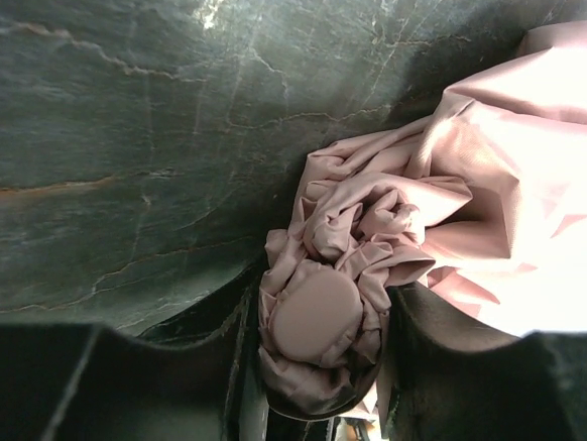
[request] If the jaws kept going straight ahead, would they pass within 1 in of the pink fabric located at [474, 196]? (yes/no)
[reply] no
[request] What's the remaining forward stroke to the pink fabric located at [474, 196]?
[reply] Approximately 7 mm.
